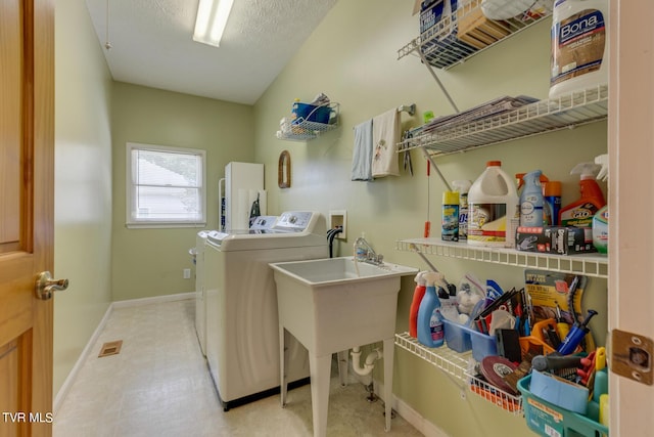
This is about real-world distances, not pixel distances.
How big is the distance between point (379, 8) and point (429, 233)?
1.43m

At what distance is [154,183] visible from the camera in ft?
12.7

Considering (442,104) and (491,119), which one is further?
(442,104)

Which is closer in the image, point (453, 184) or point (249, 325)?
point (453, 184)

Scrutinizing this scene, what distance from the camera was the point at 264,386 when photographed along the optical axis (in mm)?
1828

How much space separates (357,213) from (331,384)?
1202 mm

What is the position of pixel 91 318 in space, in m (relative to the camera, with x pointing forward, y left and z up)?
(2.58, 2.10, -0.89)

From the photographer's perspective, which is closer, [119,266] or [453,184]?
[453,184]

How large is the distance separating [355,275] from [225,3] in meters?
2.26

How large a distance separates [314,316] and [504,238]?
85cm

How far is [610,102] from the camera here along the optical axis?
0.44 metres

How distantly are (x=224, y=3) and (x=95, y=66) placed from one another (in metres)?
1.50

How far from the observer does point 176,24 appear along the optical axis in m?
2.53

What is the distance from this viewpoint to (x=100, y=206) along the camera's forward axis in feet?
9.68

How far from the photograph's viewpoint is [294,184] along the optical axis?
2.99 meters

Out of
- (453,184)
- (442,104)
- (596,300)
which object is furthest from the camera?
(442,104)

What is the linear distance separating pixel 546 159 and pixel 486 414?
3.52ft

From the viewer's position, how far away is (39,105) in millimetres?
848

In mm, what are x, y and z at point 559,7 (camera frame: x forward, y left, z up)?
(751, -602, 545)

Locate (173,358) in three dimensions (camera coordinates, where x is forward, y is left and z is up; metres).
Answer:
(2.35, 1.25, -1.14)

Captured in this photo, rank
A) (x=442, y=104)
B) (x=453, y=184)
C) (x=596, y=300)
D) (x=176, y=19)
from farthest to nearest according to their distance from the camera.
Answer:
(x=176, y=19) → (x=442, y=104) → (x=453, y=184) → (x=596, y=300)

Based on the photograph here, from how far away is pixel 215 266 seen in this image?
6.14ft

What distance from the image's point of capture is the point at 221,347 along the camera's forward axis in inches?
68.3
